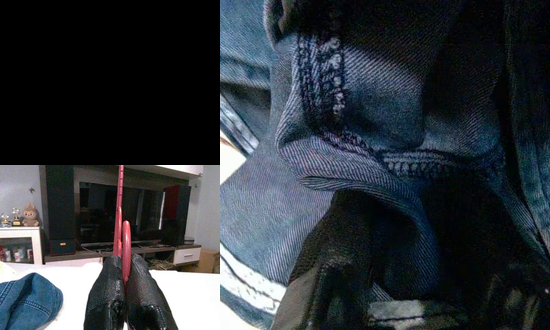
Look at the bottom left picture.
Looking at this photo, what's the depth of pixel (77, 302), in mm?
332 millimeters.
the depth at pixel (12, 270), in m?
0.568 meters.
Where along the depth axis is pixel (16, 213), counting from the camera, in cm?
132.1 centimeters.
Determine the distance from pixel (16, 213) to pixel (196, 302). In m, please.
1.565 meters.
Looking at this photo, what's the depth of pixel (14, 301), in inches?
9.6 inches.
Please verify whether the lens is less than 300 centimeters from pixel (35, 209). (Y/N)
Y.
